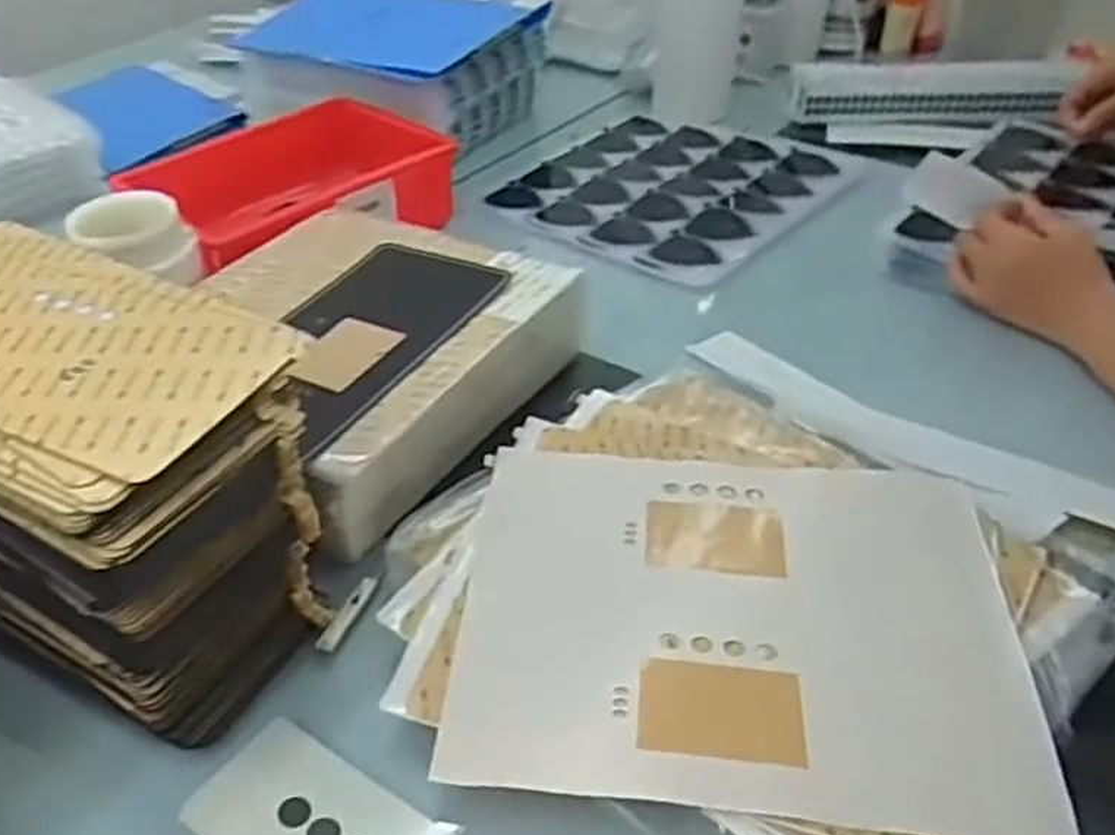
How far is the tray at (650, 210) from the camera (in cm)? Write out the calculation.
Edges: (486, 201), (861, 165)
Real span: about 40.3 cm
Span in the image = sqrt((861 - 486)^2 + (201 - 165)^2) = 377 px
Focal length: about 910 px
Distance = focal length * real span / span in the image = 910 * 40.3 / 377 = 97.3 cm
